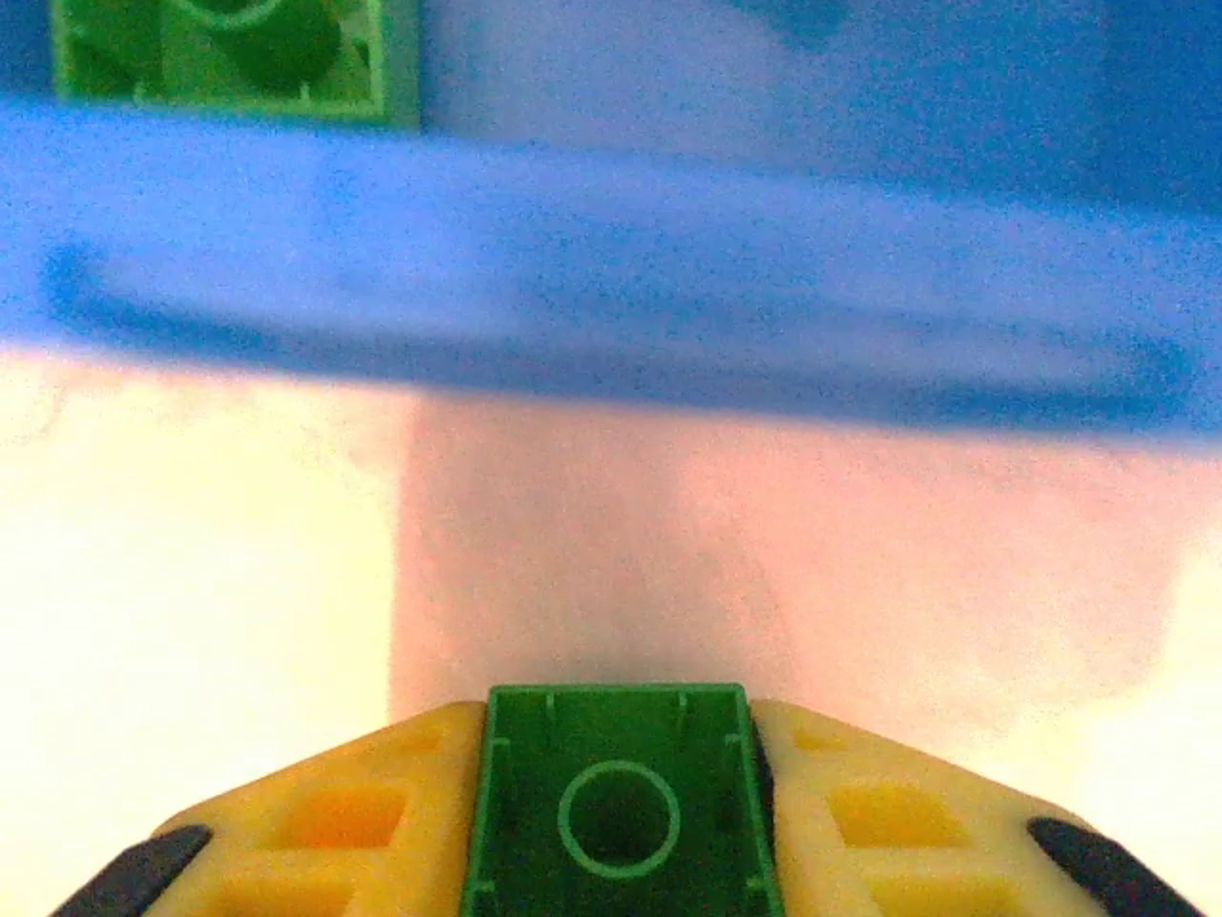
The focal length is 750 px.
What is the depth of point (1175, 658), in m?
0.11
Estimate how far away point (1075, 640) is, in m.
0.11
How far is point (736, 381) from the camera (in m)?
0.10
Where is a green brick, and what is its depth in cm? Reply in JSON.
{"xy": [617, 807], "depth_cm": 8.2}
